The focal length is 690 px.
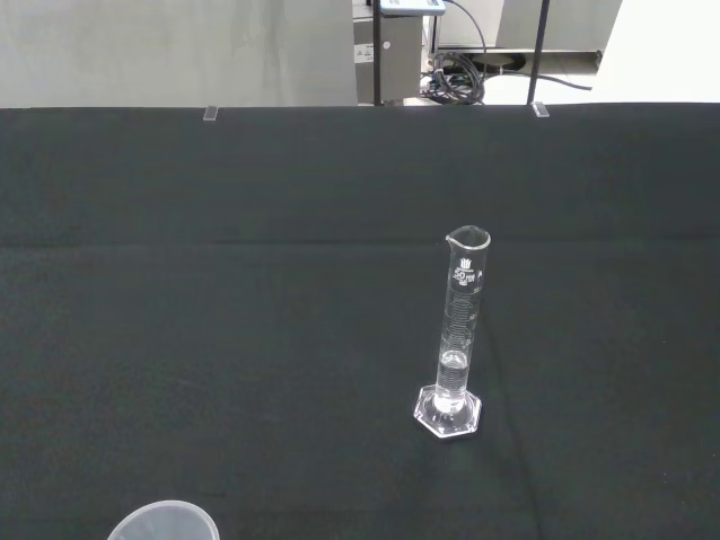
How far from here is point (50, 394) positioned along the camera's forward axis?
63.2 centimetres

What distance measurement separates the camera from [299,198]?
873 millimetres

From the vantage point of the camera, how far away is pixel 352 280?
0.756m

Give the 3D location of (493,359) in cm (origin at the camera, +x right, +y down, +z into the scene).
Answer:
(13.0, 8.7, 67.0)

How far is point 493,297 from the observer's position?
0.739 metres

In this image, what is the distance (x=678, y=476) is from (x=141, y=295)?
1.768ft

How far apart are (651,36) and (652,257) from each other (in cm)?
79.0

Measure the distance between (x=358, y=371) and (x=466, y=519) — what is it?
0.173 m

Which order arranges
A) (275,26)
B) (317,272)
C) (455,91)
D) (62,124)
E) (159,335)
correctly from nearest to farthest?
(159,335), (317,272), (62,124), (275,26), (455,91)

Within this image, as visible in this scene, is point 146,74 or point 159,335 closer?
point 159,335

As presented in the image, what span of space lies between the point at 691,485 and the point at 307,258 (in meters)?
0.438

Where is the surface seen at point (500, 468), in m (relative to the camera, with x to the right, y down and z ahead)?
(0.117, 0.166, 0.578)

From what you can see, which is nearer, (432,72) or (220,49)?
(220,49)

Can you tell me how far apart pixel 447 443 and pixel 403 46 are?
185.8cm

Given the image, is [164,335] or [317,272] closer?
[164,335]

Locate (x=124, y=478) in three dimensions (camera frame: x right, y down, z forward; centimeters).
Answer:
(-19.1, 17.0, 56.7)

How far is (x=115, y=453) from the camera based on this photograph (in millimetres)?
585

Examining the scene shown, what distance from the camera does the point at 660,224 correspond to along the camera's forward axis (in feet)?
2.764

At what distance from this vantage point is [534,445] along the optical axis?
59.5cm

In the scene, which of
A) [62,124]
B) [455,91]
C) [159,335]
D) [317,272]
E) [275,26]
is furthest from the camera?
[455,91]

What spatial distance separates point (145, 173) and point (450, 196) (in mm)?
402

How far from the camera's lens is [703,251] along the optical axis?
0.803 m

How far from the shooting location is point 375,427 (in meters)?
0.607
